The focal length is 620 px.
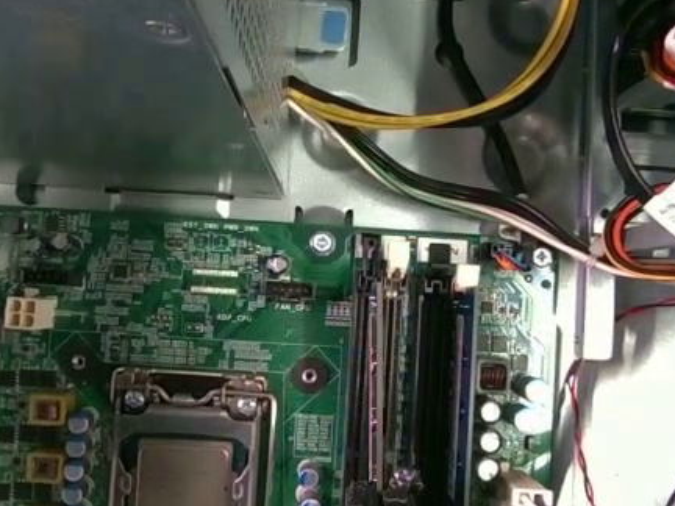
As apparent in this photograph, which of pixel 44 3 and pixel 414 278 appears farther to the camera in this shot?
pixel 414 278

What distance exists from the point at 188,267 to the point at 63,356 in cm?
5.0

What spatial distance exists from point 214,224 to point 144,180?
2.6 centimetres

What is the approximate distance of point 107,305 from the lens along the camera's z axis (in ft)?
0.662

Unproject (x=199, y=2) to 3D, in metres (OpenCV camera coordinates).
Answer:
(-0.016, -0.029, 0.071)

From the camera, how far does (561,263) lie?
0.691 feet

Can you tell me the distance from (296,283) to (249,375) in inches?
1.31

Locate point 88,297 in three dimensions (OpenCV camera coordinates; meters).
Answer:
(-0.081, 0.015, 0.202)

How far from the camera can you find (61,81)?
10.0 centimetres

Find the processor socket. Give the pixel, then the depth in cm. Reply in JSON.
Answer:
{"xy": [178, 484], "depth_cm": 19.2}

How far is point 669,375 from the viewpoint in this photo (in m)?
0.218

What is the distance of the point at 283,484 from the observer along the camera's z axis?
0.199 m

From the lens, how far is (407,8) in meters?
0.221

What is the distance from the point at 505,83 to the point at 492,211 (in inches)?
2.01

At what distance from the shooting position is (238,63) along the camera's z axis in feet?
0.330

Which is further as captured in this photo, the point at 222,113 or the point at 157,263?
the point at 157,263

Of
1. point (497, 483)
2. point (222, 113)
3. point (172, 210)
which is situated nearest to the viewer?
point (222, 113)

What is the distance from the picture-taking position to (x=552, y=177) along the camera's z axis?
21.6 cm
